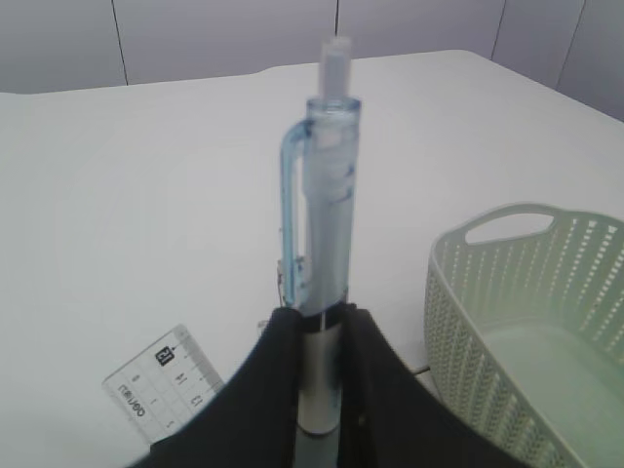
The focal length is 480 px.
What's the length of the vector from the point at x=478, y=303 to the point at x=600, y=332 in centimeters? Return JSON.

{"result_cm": 8.6}

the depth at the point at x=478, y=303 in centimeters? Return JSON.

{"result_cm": 33.5}

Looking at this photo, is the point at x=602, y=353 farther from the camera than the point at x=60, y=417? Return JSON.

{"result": true}

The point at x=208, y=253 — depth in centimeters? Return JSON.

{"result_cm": 40.4}

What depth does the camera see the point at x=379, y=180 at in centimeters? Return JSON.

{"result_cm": 51.6}

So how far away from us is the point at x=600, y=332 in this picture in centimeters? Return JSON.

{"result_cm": 33.5}

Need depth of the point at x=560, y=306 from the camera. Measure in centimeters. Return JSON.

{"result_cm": 35.1}

